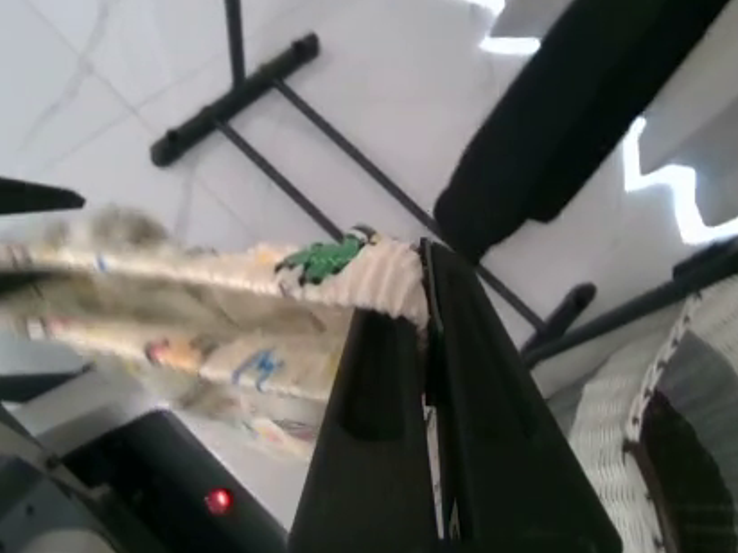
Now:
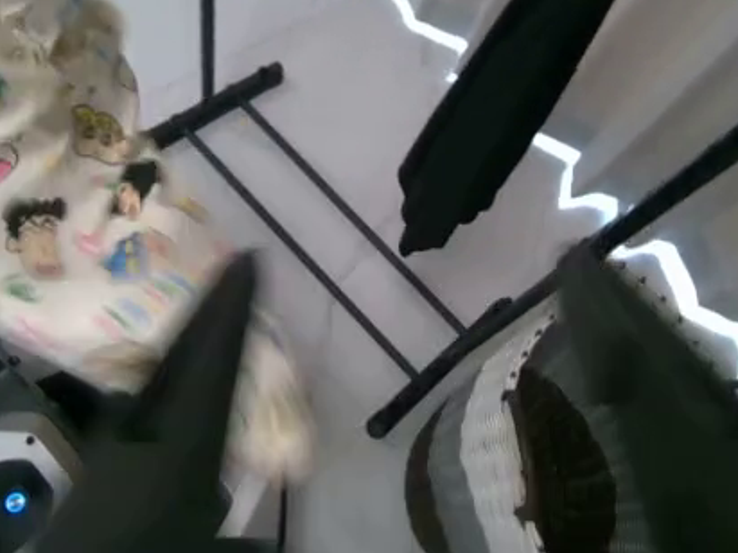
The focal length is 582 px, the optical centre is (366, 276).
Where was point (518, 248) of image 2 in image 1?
[594, 225]
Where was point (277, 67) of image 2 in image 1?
[312, 39]
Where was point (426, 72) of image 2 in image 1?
[479, 29]
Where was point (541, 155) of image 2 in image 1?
hidden
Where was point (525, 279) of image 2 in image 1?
[604, 260]
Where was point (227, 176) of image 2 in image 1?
[267, 171]
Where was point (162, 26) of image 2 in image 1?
[181, 2]
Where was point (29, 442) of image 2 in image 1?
out of view
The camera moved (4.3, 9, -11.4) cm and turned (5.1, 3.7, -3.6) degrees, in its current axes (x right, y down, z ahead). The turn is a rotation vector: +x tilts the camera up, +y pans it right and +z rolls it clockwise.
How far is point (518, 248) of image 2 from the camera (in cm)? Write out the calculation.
Match in image 1: (594, 225)
Lens distortion: small
With the camera's turn undone = (594, 225) rotated by (-5.1, -3.7, 3.6) degrees = (552, 290)
Parallax in y = 290 - 248 = 42 px
Pixels from centre = 290 - 276 = 14 px
Depth = (focal length * move down - pixels from centre * move ahead) / parallax = (582 * 9 - 14 * (-11.4)) / 42 = (5238 - (-159.6)) / 42 = 5397.6 / 42 = 128.5 cm
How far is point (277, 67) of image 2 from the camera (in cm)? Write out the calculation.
Match in image 1: (312, 39)
Lens distortion: small
With the camera's turn undone = (312, 39) rotated by (-5.1, -3.7, 3.6) degrees = (289, 92)
Parallax in y = 92 - 67 = 25 px
Pixels from centre = 92 - 276 = -184 px
Depth = (focal length * move down - pixels from centre * move ahead) / parallax = (582 * 9 - (-184) * (-11.4)) / 25 = (5238 - 2097.6) / 25 = 3140.4 / 25 = 125.6 cm
